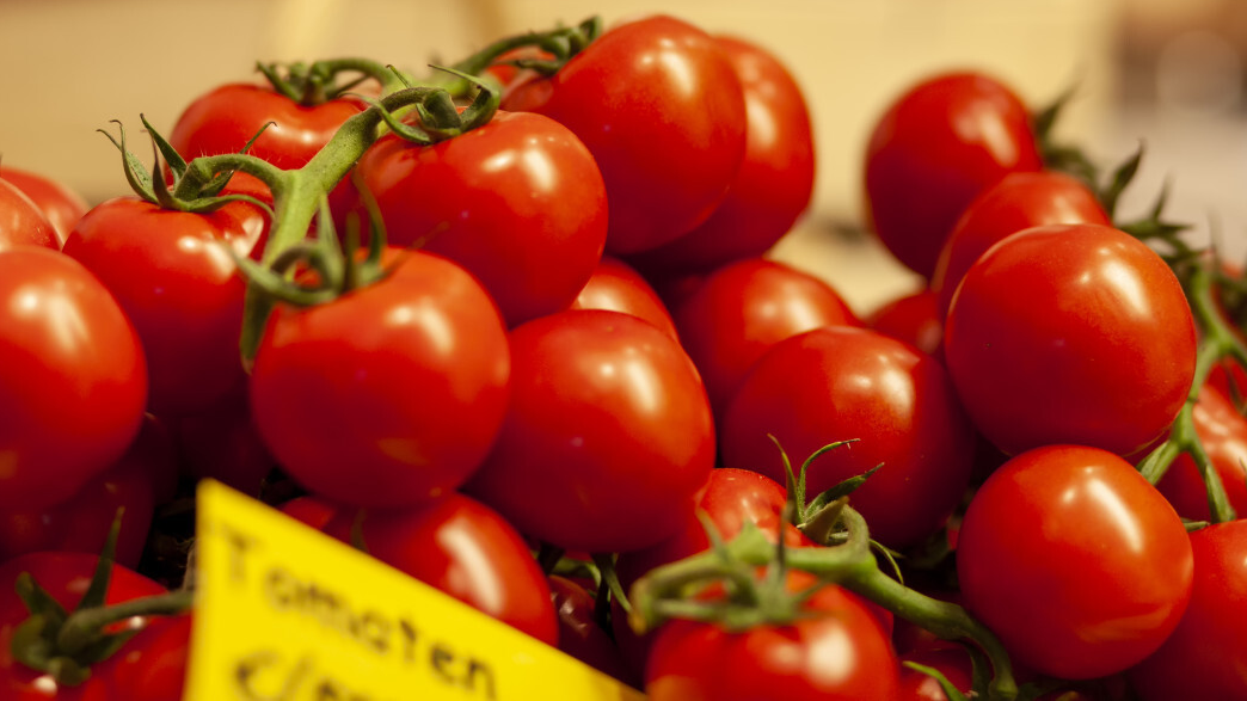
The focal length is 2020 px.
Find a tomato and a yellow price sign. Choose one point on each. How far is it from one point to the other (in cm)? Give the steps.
Tomato: at (453, 554), depth ≈ 35.3 cm
Yellow price sign: at (349, 623), depth ≈ 33.6 cm
Gap in the image plane ≈ 1.9 cm
Depth gap = 35.3 − 33.6 = 1.7 cm
Total distance = √(gap in the image plane² + depth gap²) = √(1.9² + 1.7²) = 2.5 cm
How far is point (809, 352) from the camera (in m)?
0.411
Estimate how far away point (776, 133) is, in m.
0.460
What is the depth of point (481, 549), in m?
0.355
